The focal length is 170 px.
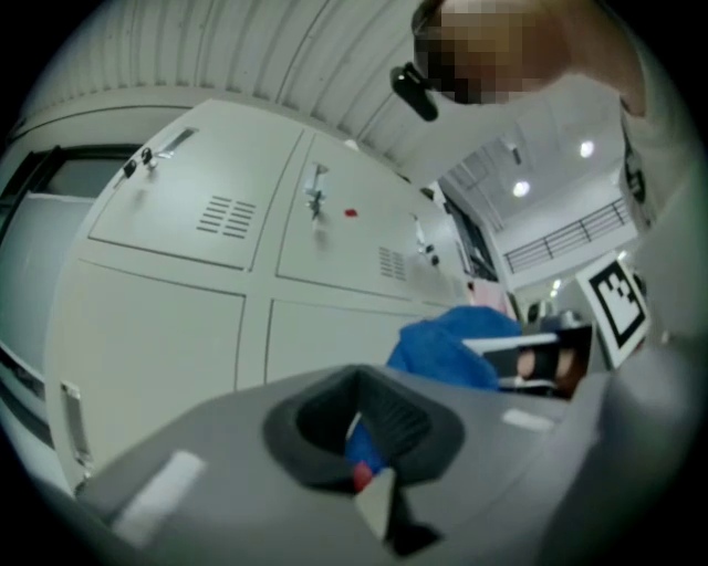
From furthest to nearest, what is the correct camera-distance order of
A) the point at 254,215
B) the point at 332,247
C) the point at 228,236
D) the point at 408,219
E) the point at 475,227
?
1. the point at 475,227
2. the point at 408,219
3. the point at 332,247
4. the point at 254,215
5. the point at 228,236

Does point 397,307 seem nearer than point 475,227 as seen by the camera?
Yes

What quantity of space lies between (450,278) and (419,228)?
0.18 metres

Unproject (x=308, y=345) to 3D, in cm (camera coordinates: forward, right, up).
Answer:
(19.3, -5.8, -7.7)

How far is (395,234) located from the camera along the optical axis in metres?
0.37

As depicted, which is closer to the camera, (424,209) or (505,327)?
(505,327)

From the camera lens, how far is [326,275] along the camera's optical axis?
0.24 metres

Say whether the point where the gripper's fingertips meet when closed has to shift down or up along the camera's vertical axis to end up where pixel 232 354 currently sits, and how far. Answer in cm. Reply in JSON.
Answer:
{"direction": "down", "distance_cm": 2.2}

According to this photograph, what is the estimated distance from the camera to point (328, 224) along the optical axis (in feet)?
0.89

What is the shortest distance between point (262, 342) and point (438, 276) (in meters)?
0.43

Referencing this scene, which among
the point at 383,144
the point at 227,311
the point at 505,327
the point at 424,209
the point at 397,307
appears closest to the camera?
the point at 505,327

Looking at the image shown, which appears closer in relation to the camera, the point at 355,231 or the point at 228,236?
the point at 228,236

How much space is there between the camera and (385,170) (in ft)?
1.57

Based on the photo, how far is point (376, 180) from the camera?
41.9cm

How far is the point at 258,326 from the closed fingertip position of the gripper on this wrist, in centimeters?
13.1

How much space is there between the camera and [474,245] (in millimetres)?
3424

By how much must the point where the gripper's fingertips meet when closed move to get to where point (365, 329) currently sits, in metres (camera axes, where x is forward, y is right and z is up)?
(0.135, 0.008, -0.018)

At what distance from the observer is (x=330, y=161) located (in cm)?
33.9

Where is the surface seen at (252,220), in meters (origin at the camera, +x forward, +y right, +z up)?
(0.202, -0.142, 0.087)

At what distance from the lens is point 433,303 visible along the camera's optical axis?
1.206ft

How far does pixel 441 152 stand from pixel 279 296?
5.639ft

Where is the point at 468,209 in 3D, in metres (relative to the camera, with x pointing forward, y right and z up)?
(3.975, 3.212, 2.092)

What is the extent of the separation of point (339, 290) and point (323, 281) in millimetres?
27

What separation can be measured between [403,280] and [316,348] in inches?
8.53

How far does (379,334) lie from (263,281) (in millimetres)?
186

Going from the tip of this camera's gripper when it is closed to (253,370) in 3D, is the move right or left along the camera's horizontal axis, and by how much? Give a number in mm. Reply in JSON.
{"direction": "left", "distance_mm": 117}

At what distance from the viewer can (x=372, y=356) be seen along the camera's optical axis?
236 mm
